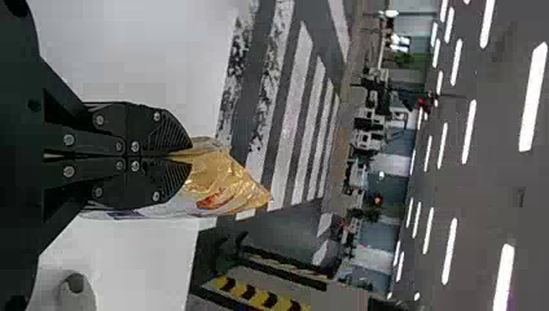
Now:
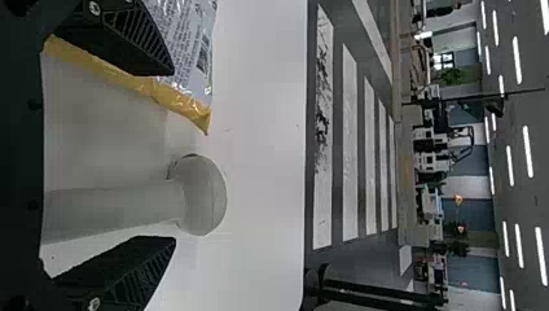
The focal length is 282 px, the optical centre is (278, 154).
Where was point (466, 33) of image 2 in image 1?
[426, 21]
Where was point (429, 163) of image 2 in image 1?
[364, 141]
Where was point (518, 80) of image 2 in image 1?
[452, 83]
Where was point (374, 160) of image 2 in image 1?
[312, 136]
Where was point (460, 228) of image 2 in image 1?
[376, 200]
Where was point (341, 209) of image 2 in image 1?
[269, 183]
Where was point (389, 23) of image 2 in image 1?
[355, 2]
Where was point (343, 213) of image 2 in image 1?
[271, 186]
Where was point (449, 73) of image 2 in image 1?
[402, 58]
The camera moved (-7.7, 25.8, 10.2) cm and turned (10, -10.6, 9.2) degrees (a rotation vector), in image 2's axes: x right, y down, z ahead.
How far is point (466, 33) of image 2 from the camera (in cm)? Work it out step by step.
Same point in image 1: (426, 21)
Lens distortion: small
With the camera's turn undone = (426, 21) rotated by (-10, 10.6, -9.2) degrees = (464, 40)
Shift in y = 40 - 33 = 7 px, too small to triangulate
Depth ~ 1213.0 cm
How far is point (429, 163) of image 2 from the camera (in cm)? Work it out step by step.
Same point in image 1: (364, 141)
Lens distortion: small
With the camera's turn undone = (364, 141) rotated by (-10, 10.6, -9.2) degrees = (426, 172)
Shift in y = 172 - 163 = 9 px, too small to triangulate
Depth ~ 829.9 cm
